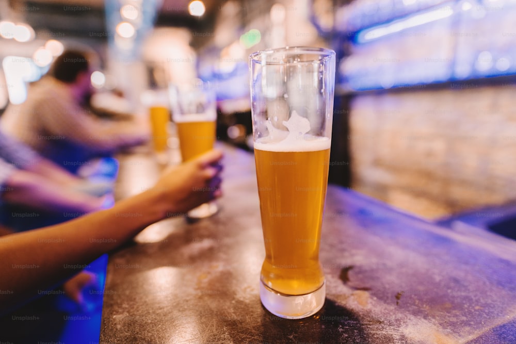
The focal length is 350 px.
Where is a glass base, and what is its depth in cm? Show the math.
Position in the image: (292, 302)
Edges: (261, 301), (323, 304)
Size in pixels = sqrt((323 - 261)^2 + (304 - 301)^2) = 62 px
True size ≈ 5.5 cm
Depth = focal length * true size / size in pixels = 350 * 5.5 / 62 = 31.0 cm
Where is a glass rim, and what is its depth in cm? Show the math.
Position in the image: (293, 50)
Edges: (248, 57), (334, 52)
Size in pixels = sqrt((334 - 248)^2 + (57 - 52)^2) = 86 px
True size ≈ 7.2 cm
Depth = focal length * true size / size in pixels = 350 * 7.2 / 86 = 29.3 cm
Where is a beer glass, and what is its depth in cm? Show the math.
Position in the image: (292, 170)
Edges: (292, 47), (292, 317)
Size in pixels = 317 - 47 = 270 px
True size ≈ 23.9 cm
Depth = focal length * true size / size in pixels = 350 * 23.9 / 270 = 31.0 cm
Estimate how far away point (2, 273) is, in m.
0.342
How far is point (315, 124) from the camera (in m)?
0.309
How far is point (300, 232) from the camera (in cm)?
32.1
